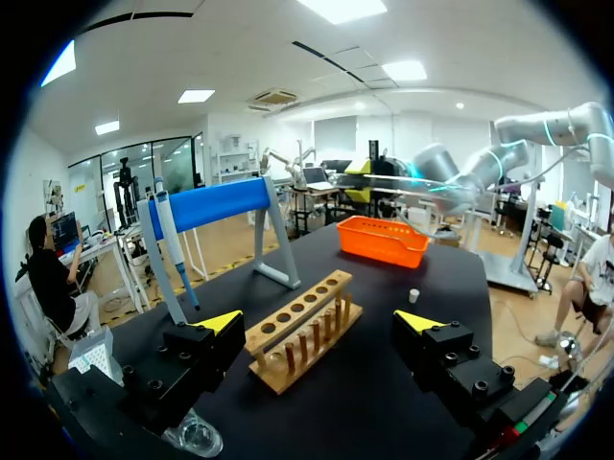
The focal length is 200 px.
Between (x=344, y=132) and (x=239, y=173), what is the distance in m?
3.172

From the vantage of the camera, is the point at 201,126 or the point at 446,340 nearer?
the point at 446,340

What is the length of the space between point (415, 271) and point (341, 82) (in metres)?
3.762

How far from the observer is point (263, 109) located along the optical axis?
401.2 centimetres

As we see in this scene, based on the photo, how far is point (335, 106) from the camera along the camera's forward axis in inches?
162.94

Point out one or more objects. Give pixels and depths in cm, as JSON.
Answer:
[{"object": "bin", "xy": [379, 251], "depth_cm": 60.3}]

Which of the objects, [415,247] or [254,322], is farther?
[415,247]

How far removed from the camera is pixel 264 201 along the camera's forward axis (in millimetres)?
434

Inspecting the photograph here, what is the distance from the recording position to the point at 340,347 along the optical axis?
320 millimetres

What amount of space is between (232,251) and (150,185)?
3.844 meters

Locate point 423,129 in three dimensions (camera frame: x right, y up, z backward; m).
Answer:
(2.580, 2.683, -3.941)

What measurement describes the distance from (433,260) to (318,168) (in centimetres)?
225.4

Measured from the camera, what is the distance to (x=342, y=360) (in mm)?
293

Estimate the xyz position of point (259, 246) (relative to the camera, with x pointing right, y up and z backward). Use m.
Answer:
(-0.159, -0.019, -0.548)

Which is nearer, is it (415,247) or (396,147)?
(415,247)

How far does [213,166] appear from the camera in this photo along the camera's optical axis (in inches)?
162.83

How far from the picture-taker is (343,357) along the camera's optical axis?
297 millimetres

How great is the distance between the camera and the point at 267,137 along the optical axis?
4914 millimetres
